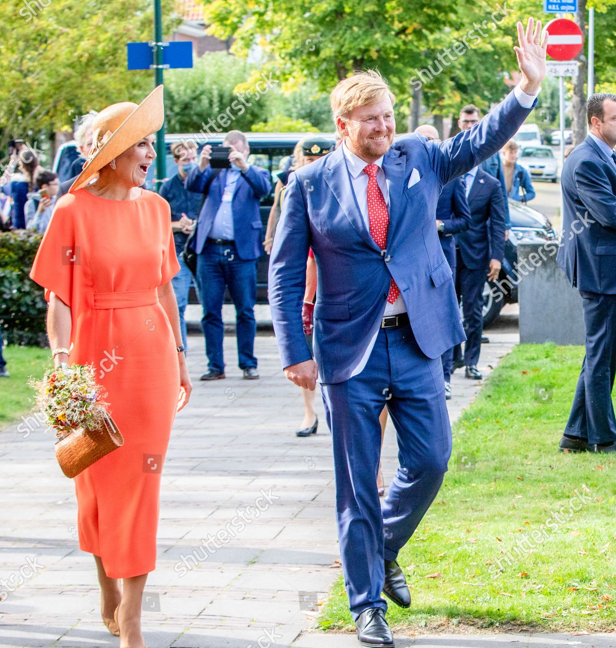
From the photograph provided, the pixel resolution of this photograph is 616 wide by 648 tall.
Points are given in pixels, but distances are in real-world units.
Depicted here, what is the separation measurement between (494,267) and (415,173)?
18.8ft

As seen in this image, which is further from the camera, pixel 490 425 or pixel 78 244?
pixel 490 425

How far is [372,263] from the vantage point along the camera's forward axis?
13.9ft

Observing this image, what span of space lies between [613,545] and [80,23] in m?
22.9

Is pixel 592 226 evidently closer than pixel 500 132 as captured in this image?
No

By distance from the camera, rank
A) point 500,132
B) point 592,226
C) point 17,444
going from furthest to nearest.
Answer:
point 17,444 → point 592,226 → point 500,132

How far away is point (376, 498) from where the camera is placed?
436cm

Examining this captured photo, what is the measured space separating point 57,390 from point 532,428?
455 centimetres

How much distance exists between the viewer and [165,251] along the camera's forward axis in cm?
452

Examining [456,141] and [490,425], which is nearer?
[456,141]

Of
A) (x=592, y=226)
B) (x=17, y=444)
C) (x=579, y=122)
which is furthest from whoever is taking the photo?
(x=579, y=122)

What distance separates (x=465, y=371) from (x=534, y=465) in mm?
3499

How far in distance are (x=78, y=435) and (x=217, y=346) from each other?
21.3 feet

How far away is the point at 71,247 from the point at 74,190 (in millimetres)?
246

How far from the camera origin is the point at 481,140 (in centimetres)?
420

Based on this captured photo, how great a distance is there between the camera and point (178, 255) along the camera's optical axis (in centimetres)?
1128

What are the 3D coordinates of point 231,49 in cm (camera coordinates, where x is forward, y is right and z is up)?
(2788, -192, 692)

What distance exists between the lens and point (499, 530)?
214 inches

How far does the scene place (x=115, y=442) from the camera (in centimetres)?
403

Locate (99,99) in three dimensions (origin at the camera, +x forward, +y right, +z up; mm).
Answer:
(26919, -5086, 5468)

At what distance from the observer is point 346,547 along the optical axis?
14.3 ft

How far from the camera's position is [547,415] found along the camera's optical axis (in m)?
8.21

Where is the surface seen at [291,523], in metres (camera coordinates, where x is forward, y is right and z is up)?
(5.98, -0.09, -1.08)
